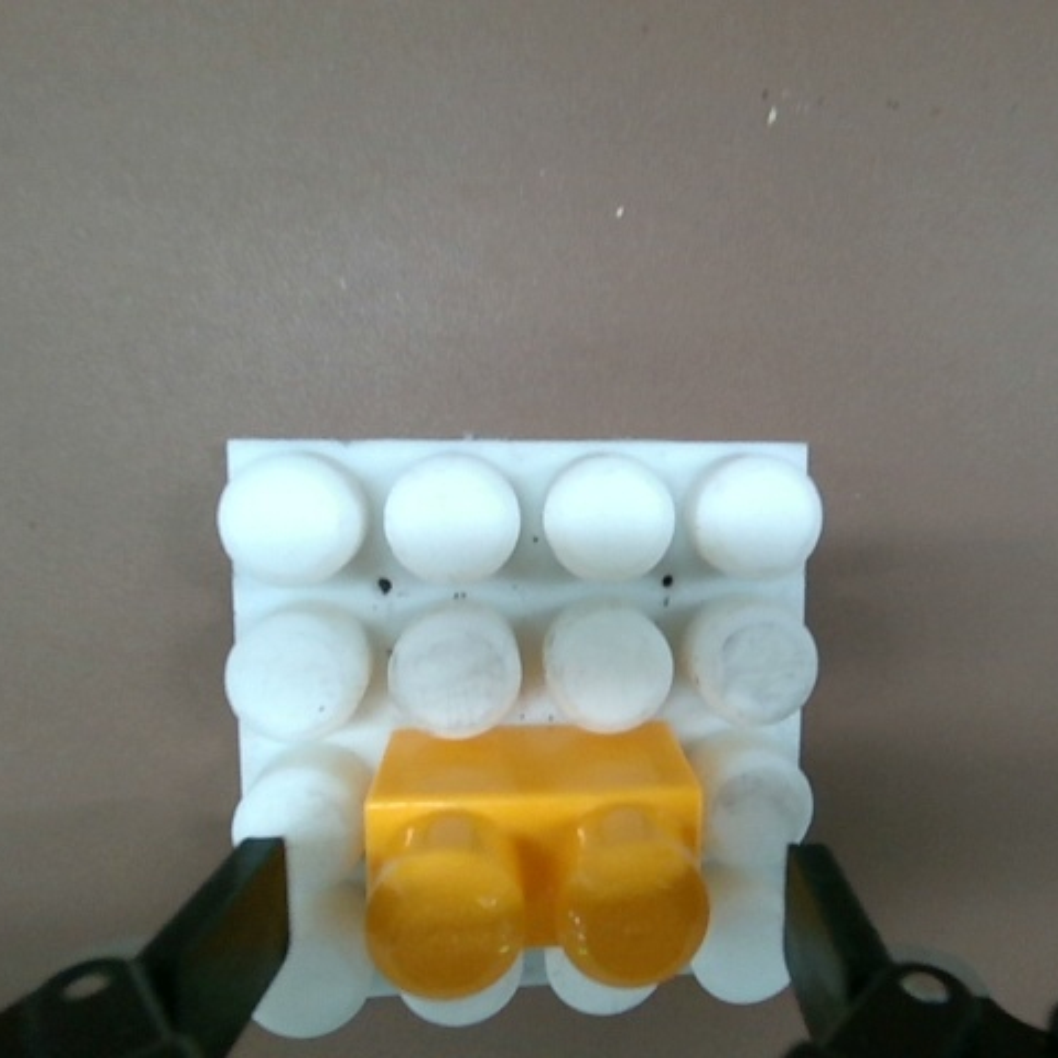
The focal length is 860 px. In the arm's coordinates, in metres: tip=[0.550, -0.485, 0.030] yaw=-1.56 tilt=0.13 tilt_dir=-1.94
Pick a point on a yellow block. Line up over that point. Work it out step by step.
Yellow block: at (530, 825)
Going straight down, the gripper lands at: (539, 861)
Error right in the image ≈ -0.002 m
Error up in the image ≈ 0.009 m
Image right, in the arm's axes = (cos(yaw), sin(yaw)) = (cos(-1.56), sin(-1.56)) = (0.011, -1.000)
Image up, in the arm's axes = (-sin(yaw), cos(yaw)) = (1.000, 0.011)
Move = error right · image right + error up · image up = -0.002 · (0.011, -1.000) + 0.009 · (1.000, 0.011) = (0.009, 0.002) m
Goal = tip + move = (0.550, -0.485) + (0.009, 0.002) = (0.559, -0.483) m
Distance to move = √(0.009² + 0.002²) = 0.009 m
Lined up before the move (within 0.02 m)? 0.009 < 0.02, so yes
